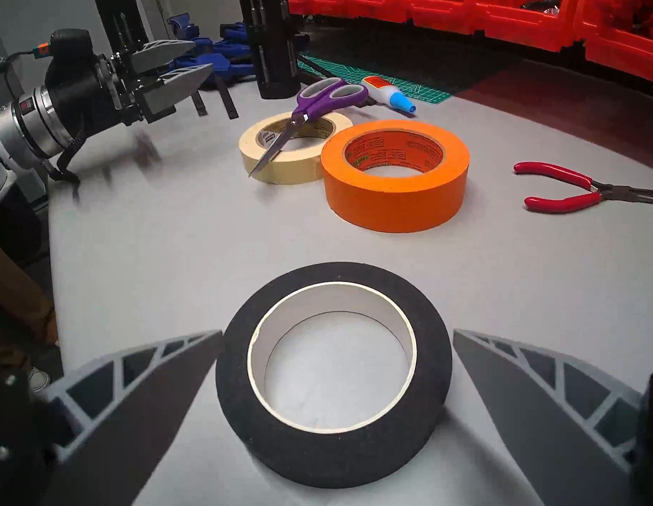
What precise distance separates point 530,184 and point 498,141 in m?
0.078

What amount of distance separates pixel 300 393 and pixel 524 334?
0.411 ft

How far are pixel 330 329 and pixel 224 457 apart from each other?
8.4 cm

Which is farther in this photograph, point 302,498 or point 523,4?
point 523,4

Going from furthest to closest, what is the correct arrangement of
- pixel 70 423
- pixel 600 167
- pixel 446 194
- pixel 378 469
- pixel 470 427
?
1. pixel 600 167
2. pixel 446 194
3. pixel 470 427
4. pixel 378 469
5. pixel 70 423

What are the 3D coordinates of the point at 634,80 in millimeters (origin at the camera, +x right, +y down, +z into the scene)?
(435, -243, 392)

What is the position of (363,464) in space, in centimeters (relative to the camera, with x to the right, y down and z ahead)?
(1.4, 8.0, 12.6)

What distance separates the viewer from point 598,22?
227 mm

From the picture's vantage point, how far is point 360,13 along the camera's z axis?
455 millimetres

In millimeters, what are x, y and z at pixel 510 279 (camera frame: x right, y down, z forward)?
(115, 17, 208)

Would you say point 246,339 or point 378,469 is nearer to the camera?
point 378,469

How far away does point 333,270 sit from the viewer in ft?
0.647

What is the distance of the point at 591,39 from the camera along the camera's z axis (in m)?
0.240

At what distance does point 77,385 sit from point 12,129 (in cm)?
38.0

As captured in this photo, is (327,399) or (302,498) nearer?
(302,498)

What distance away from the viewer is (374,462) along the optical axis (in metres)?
0.126

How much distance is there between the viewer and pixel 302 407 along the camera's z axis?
0.555 feet

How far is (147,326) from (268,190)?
15.3 centimetres

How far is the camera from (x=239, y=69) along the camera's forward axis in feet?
1.795

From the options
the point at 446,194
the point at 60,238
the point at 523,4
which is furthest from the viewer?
the point at 523,4

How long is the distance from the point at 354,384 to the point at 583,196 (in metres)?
0.224

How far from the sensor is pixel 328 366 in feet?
0.602

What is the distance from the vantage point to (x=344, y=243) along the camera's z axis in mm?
251
